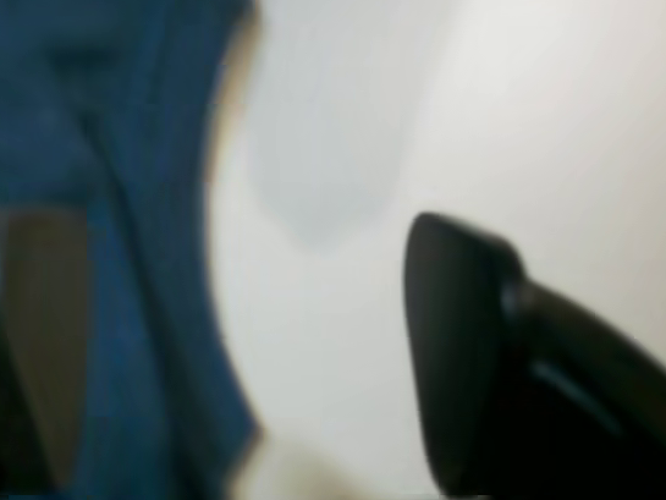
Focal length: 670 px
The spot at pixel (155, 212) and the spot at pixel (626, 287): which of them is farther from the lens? The spot at pixel (626, 287).
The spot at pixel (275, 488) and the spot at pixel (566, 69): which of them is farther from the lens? The spot at pixel (566, 69).
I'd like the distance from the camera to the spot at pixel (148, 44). 0.205 m.
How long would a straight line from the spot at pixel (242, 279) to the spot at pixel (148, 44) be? 0.078 m.
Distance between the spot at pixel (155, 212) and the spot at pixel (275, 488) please 0.099 m.
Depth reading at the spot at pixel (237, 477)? 0.210 m.
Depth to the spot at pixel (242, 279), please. 0.218 m.
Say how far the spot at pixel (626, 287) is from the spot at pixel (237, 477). 0.183 m.
